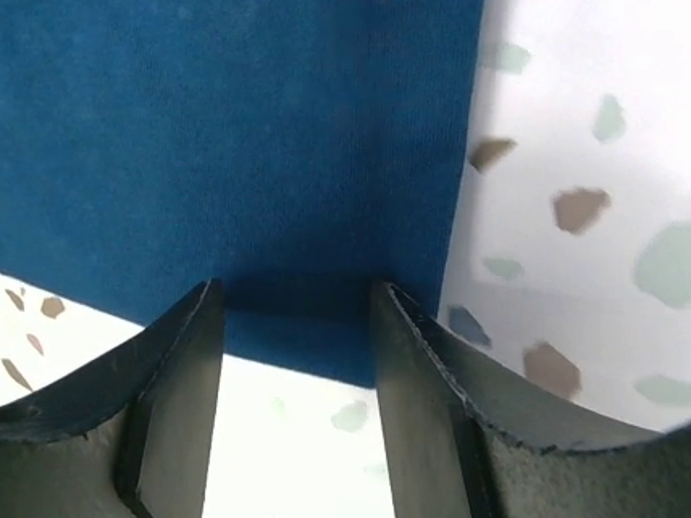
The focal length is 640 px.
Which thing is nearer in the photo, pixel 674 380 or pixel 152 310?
pixel 674 380

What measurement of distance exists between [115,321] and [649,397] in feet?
0.50

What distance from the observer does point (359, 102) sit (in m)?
0.14

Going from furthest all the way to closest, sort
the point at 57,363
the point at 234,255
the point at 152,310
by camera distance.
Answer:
the point at 57,363
the point at 152,310
the point at 234,255

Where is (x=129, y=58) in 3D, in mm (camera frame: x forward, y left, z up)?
(156, 55, 51)

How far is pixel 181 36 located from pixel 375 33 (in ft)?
0.16

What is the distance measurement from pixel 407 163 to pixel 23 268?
0.472ft

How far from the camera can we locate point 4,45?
16.9 centimetres

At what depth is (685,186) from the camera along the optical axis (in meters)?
0.12

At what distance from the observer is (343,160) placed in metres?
0.14

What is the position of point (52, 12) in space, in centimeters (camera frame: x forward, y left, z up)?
(15.9, 7.8, 6.5)

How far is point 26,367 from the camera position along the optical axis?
0.23 m

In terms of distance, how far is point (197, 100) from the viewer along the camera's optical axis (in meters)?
0.15

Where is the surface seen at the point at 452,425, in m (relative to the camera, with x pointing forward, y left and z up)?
(0.075, -0.012, -0.019)

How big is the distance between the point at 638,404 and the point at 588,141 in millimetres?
58

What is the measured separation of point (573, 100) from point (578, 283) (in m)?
0.04

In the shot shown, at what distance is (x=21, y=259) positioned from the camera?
20.6 cm

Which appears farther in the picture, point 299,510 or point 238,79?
point 299,510

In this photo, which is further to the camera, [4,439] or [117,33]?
[117,33]

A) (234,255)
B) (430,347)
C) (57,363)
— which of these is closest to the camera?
(430,347)

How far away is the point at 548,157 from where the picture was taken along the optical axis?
4.99 inches

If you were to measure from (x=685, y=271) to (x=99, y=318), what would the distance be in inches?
6.58

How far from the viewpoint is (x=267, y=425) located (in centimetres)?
19.2
